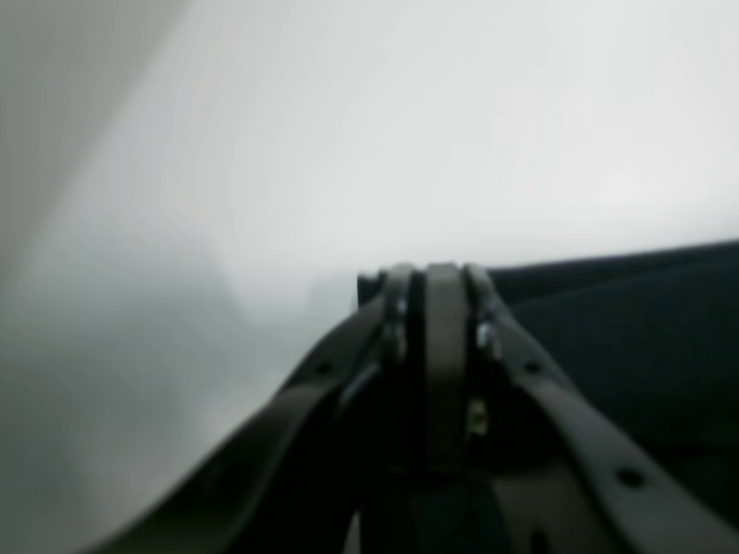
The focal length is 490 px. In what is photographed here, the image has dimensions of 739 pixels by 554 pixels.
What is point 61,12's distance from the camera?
1.095ft

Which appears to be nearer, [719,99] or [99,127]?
[719,99]

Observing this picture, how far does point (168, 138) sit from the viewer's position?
11.17 inches

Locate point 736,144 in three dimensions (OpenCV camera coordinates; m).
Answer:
(0.150, -0.055, 0.182)

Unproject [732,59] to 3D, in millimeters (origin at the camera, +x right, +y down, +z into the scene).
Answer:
(152, -92, 189)

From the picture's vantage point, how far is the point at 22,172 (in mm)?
308

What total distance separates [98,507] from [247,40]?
0.837ft

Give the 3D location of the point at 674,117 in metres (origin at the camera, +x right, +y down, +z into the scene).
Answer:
(0.129, -0.068, 0.194)

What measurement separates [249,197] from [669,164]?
19.8 cm

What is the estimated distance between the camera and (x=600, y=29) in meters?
0.21

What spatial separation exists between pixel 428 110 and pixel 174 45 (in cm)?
15.9

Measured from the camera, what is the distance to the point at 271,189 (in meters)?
0.26

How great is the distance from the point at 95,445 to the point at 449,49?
0.876ft

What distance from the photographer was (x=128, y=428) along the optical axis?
0.850 feet

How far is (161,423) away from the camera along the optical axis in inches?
9.99

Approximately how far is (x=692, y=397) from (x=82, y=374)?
0.29 m

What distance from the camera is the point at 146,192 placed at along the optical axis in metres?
0.28

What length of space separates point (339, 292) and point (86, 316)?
0.469 ft

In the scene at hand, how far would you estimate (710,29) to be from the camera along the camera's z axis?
194 millimetres

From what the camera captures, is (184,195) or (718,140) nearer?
(718,140)
